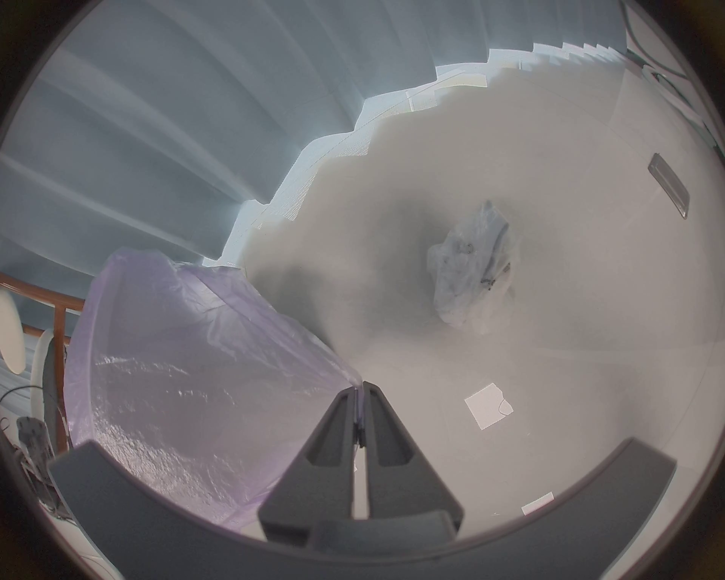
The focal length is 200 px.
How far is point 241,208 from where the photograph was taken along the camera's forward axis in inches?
16.58

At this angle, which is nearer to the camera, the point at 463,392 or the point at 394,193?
the point at 463,392

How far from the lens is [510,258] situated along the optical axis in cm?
12.1

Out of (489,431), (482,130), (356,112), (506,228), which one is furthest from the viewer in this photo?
(356,112)

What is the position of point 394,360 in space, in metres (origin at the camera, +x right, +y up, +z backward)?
(0.038, -0.082, -0.218)

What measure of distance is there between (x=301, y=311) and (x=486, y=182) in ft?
1.082

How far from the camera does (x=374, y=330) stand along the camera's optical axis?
0.238 metres

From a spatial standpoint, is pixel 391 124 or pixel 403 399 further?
pixel 391 124

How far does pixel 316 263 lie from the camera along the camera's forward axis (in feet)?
1.007

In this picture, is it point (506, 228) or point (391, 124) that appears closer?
point (506, 228)

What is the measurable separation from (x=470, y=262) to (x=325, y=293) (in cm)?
19.9

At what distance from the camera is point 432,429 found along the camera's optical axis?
0.579ft

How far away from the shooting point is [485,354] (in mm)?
175

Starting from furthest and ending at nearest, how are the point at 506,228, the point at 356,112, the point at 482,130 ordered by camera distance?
the point at 356,112
the point at 482,130
the point at 506,228

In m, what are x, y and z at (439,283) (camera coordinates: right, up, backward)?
(0.080, 0.007, -0.189)

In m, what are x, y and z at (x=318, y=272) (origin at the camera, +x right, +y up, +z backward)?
(-0.067, 0.028, -0.301)

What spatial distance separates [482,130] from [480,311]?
31.2 cm

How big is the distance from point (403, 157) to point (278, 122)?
0.264 metres

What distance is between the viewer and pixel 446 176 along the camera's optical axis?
246mm

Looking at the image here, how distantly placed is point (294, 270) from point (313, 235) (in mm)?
70

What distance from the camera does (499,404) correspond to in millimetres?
153

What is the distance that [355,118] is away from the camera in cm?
31.0

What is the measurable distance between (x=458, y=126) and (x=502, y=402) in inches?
16.29
